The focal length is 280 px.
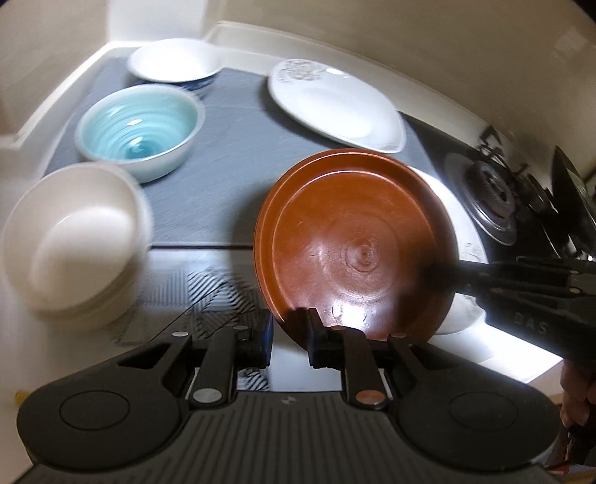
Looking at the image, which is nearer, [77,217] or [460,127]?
[77,217]

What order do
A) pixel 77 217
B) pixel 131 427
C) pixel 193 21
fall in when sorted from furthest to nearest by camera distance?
1. pixel 193 21
2. pixel 77 217
3. pixel 131 427

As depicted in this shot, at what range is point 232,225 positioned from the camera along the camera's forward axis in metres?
0.234

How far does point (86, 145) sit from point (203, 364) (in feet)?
0.741

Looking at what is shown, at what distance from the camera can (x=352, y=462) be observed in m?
0.039

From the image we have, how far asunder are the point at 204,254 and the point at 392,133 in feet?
1.031

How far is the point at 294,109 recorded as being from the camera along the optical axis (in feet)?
1.110

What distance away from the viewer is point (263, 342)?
98 mm

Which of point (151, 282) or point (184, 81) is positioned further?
point (184, 81)

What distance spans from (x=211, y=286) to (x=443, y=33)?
2.014 feet

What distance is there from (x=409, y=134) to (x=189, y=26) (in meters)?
0.364

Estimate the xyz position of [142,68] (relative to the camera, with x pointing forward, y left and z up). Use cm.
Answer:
(24.2, 17.5, 21.0)

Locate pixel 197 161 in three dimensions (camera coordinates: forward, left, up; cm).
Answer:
(25.5, 9.3, 8.5)

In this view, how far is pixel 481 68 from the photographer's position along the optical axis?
425 mm

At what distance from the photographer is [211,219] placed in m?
0.230

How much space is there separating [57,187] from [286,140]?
24.3 cm

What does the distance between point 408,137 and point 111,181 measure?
0.394 m

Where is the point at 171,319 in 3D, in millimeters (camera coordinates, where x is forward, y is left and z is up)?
(179, 84, -51)

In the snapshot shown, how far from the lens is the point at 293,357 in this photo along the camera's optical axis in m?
0.192

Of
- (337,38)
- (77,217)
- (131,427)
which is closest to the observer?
(131,427)

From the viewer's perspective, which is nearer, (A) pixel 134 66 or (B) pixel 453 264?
(B) pixel 453 264

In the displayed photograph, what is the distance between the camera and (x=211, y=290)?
0.660 ft

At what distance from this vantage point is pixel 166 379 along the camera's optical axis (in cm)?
6.5
